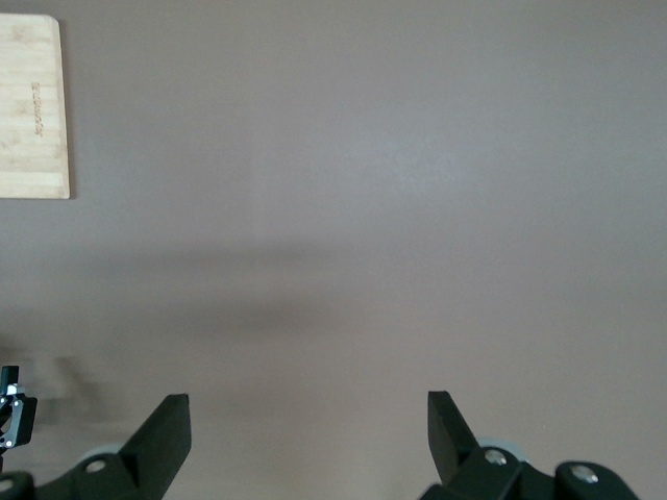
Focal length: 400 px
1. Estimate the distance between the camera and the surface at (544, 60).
Estimated at 0.543 m.
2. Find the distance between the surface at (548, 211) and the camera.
Approximately 0.569 m.
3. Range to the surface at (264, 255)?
0.579 m.
